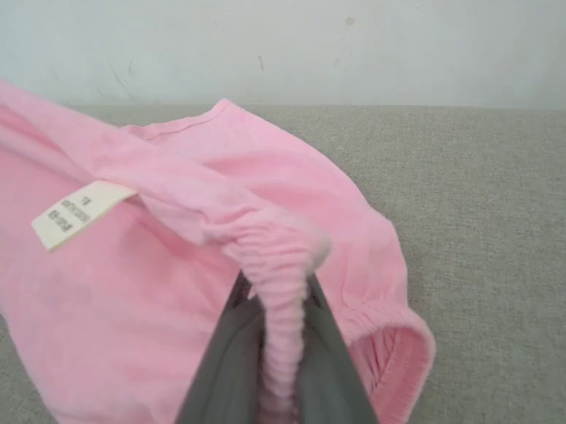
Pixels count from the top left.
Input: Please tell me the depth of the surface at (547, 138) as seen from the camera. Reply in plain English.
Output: From the lens, the surface at (547, 138) is about 28.7 centimeters away.
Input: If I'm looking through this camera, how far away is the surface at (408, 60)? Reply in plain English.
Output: The camera sees the surface at (408, 60) at a depth of 43.7 centimeters.
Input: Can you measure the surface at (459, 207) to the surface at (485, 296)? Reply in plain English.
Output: The surface at (459, 207) and the surface at (485, 296) sit about 6.7 centimeters from each other.
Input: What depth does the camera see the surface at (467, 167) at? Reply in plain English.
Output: The photo places the surface at (467, 167) at a depth of 26.4 centimeters.
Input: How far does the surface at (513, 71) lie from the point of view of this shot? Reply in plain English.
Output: The distance between the lens and the surface at (513, 71) is 40.9 centimeters.
